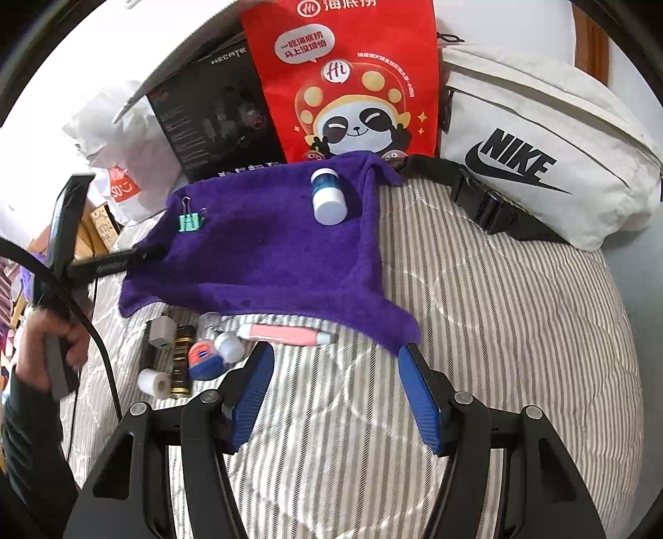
The black-and-gold tube seen at (181, 361), compared to the blue-and-white bottle, appears on the left side in the image.
the way the grey adapter has to move sideways to be horizontally centred in the shot: right.
If the robot picked up the black-and-gold tube seen at (181, 361), it would carry it to the pink tube seen at (286, 334) by moving it to the right in the frame.
Pushing the green binder clip to the pink tube seen at (286, 334) moves it, in depth from the camera, closer
Since the blue-and-white bottle won't move, the green binder clip must go to the right in the image to meet it.
The green binder clip is the target; the vertical direction the black-and-gold tube seen at (181, 361) needs to travel in the image is up.
from the camera's view, the purple towel seen at (264, 256) is, relative to the grey adapter, on the right.
